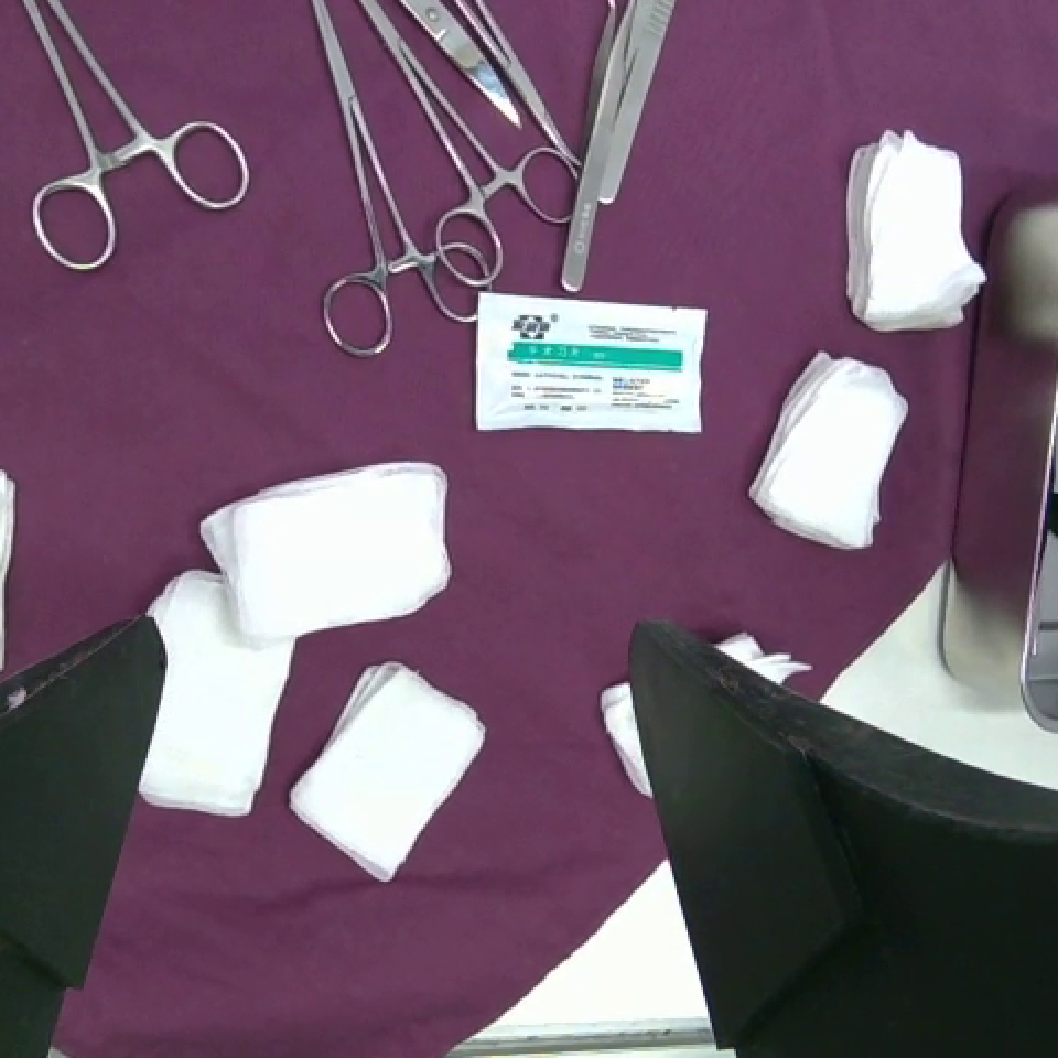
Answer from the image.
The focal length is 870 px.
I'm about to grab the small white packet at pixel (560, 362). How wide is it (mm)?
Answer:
47mm
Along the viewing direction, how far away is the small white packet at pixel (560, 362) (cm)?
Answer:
32.0cm
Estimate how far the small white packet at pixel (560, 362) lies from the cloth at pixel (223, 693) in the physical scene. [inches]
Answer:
6.7in
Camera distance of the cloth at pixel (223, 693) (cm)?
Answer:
29.2cm
